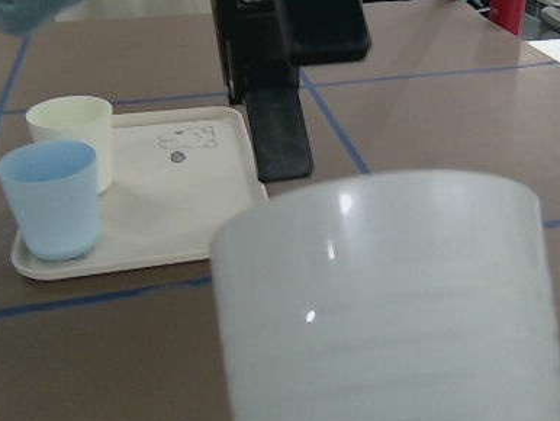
viewer distance to the point at column 392, row 10	125.2 cm
the point at column 538, row 150 camera distance	75.1 cm
the point at column 3, row 182 camera range	55.6 cm
direct distance the point at column 154, row 199–the point at column 538, row 150	43.3 cm
Distance (the point at column 392, row 10, the point at column 105, row 157)	76.3 cm
dist the point at column 3, row 182 to the point at column 89, row 360	16.4 cm
